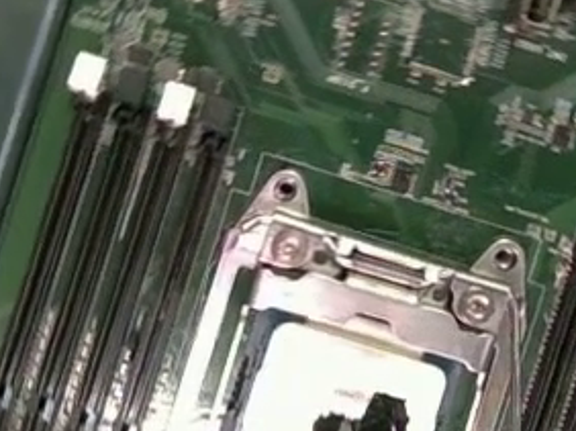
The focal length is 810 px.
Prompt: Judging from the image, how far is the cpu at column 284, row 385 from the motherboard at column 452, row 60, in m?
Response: 0.088m

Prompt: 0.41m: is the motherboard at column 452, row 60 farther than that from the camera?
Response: no

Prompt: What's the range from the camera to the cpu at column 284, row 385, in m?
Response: 0.195m

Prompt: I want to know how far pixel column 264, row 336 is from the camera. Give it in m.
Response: 0.198m

